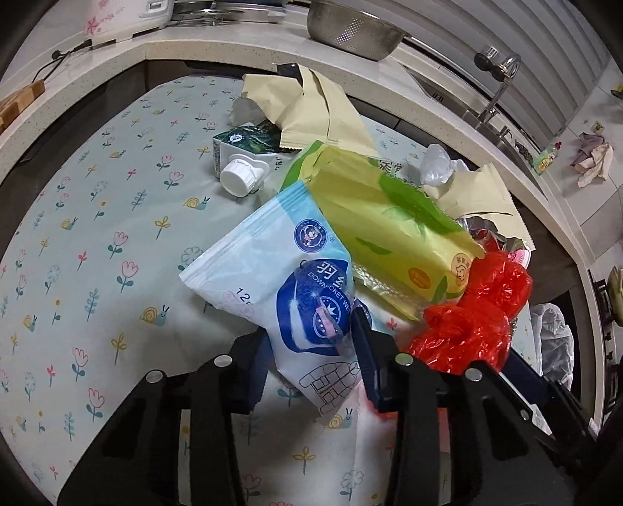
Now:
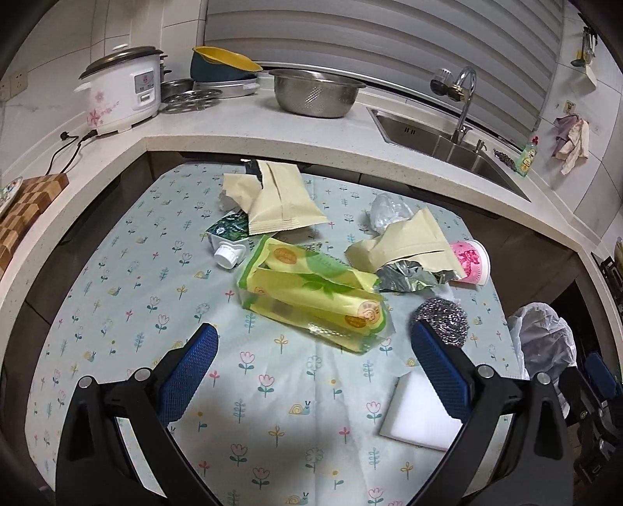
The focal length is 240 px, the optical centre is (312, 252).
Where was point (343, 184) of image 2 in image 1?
[380, 126]
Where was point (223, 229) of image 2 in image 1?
[240, 136]
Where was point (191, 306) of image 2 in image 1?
[174, 250]
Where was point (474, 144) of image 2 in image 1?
[498, 129]
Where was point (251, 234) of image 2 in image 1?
[283, 147]
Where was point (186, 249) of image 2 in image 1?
[177, 166]
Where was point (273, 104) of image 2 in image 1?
[302, 34]
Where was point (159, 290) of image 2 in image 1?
[128, 223]
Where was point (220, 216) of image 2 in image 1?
[230, 127]
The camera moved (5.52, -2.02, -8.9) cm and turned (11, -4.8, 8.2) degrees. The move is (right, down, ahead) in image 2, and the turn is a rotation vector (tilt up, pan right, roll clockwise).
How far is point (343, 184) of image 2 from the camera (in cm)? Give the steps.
Same point in image 1: (380, 126)
Lens distortion: too large to triangulate
Depth ~ 46.8 cm
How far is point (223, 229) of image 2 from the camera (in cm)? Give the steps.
Same point in image 1: (240, 136)
Lens distortion: too large to triangulate
Depth ~ 27.3 cm
